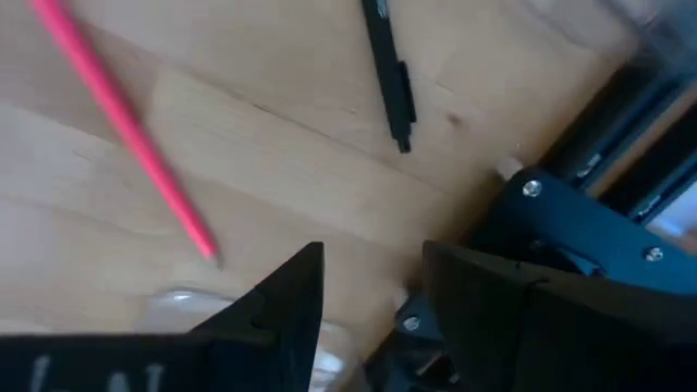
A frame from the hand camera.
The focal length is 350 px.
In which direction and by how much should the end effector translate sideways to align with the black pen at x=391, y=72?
8 mm right
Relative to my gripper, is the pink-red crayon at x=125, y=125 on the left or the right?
left
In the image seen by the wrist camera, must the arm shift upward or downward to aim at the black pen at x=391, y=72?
up
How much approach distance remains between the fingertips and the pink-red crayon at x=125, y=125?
about 60 mm
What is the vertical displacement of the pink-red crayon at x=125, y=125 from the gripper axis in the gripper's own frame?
30 mm up
